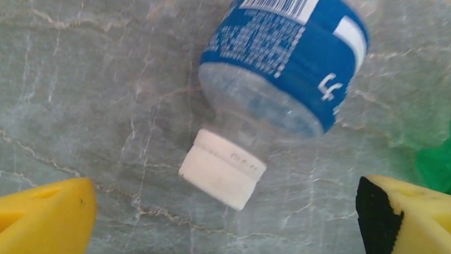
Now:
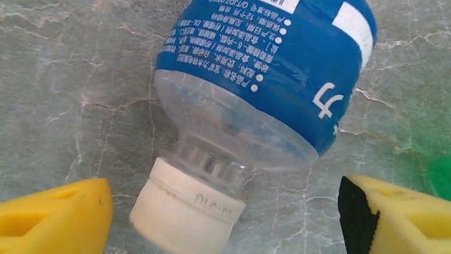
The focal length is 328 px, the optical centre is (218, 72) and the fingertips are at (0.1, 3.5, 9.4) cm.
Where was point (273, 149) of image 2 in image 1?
[288, 123]
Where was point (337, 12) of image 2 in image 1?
[338, 23]
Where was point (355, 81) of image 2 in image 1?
[351, 76]
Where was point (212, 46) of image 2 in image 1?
[247, 45]
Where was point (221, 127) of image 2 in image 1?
[251, 105]
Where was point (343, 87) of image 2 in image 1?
[341, 77]
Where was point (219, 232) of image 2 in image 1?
[247, 183]
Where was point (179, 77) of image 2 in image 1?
[222, 67]
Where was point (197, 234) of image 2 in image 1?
[232, 182]
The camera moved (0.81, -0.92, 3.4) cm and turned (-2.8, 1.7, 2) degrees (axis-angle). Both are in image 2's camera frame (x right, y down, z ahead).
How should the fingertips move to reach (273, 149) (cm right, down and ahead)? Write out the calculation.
Same point in image 1: (288, 123)
Lens distortion: small
Without the rotation = (288, 123) rotated by (2.8, -1.7, -2) degrees = (279, 104)
Parallax in y = 104 - 149 = -45 px
Pixels from centre = 104 - 72 = 32 px
Depth = (focal length * move down - pixels from centre * move ahead) / parallax = (328 * (-0.92) - 32 * 3.4) / (-45) = (-301.76 - 108.8) / (-45) = -410.56 / (-45) = 9.1 cm
Right of the camera = (x - centre x) * depth / focal length = (273 - 218) * 9.1 / 328 = 1.5 cm
Down from the camera = (y - centre y) * depth / focal length = (149 - 72) * 9.1 / 328 = 2.1 cm
From the fingertips = (right, down, depth) - fingertips = (1.5, 2.1, 9.1) - (0.1, 3.5, 9.4) = (1.4, -1.4, -0.3) cm
Between the fingers? maybe
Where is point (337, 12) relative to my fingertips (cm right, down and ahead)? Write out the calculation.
Same point in image 1: (338, 23)
Lens distortion: small
Without the rotation = (338, 23) rotated by (2.8, -1.7, -2) degrees = (326, 3)
Parallax in x = 326 - 337 = -11 px
Pixels from centre = 326 - 218 = 108 px
Depth = (focal length * move right - pixels from centre * move ahead) / parallax = (328 * 0.81 - 108 * 3.4) / (-11) = (265.68 - 367.2) / (-11) = -101.52 / (-11) = 9.2 cm
Right of the camera = (x - centre x) * depth / focal length = (337 - 218) * 9.2 / 328 = 3.3 cm
Down from the camera = (y - centre y) * depth / focal length = (12 - 72) * 9.2 / 328 = -1.7 cm
From the fingertips = (right, down, depth) - fingertips = (3.3, -1.7, 9.2) - (0.1, 3.5, 9.4) = (3.2, -5.2, -0.2) cm
Between the fingers? no
